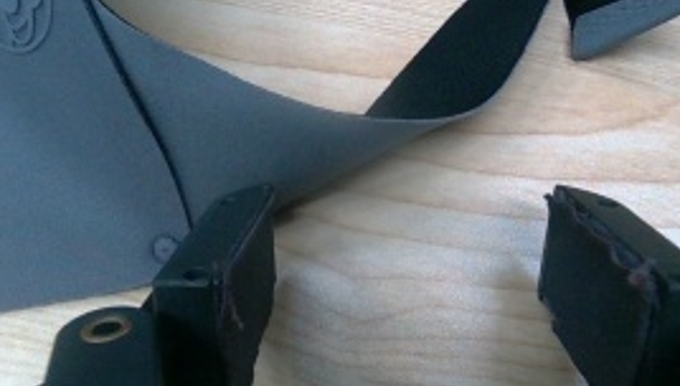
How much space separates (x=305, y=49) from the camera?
0.473ft

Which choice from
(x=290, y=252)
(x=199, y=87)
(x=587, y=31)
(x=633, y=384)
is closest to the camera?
(x=633, y=384)

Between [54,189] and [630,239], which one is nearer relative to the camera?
[630,239]

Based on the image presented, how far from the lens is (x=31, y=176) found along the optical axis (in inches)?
4.10

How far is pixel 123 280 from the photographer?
0.111m

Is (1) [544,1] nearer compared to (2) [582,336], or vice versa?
(2) [582,336]

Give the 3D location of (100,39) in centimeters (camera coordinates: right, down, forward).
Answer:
(-3.7, -2.4, 8.6)

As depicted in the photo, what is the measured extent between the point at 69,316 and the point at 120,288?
0.011 metres

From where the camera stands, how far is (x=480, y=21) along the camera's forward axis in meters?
0.139

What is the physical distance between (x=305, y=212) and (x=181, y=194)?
0.089 ft

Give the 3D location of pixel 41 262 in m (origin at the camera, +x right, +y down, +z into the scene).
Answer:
(-0.058, 0.014, 0.109)

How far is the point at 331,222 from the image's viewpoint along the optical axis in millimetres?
118

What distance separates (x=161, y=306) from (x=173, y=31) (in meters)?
0.102

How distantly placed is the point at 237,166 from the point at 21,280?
0.049m

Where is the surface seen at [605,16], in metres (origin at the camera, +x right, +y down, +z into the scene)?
(0.065, -0.043, 0.135)

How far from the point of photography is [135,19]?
152mm

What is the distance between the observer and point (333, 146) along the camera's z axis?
0.340 ft

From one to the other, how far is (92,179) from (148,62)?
0.089 ft

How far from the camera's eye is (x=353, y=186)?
0.402 ft

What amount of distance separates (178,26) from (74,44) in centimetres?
6.3

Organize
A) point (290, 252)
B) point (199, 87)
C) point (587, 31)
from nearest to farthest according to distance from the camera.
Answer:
point (199, 87) < point (290, 252) < point (587, 31)

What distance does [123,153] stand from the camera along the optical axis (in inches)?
3.91

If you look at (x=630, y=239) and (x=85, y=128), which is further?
(x=85, y=128)
